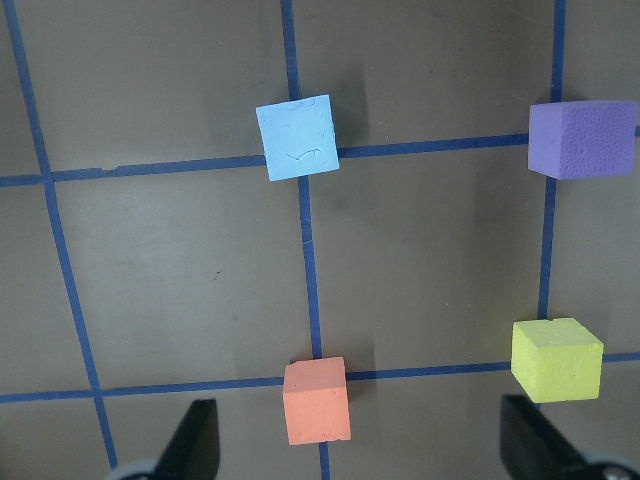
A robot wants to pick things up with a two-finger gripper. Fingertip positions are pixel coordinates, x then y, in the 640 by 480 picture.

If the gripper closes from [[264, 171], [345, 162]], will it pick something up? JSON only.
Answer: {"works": true}

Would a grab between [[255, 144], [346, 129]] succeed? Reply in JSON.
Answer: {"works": true}

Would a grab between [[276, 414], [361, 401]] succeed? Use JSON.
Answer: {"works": true}

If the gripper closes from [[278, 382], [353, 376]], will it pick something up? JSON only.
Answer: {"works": true}

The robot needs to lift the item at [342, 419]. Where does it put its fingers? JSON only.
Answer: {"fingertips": [[278, 401], [358, 393]]}

